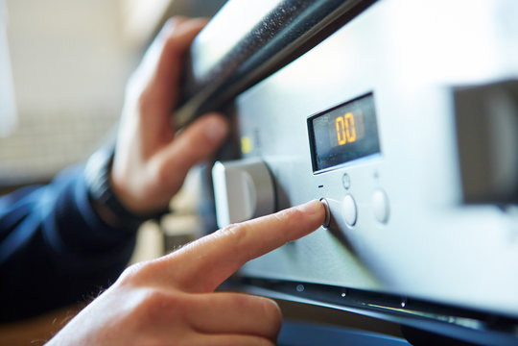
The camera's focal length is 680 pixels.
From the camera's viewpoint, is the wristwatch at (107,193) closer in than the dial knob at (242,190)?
no
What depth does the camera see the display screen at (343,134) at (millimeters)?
326
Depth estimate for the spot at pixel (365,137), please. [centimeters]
31.4
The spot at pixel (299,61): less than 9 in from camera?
no
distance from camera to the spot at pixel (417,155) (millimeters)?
290
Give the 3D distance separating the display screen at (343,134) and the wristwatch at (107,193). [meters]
0.282
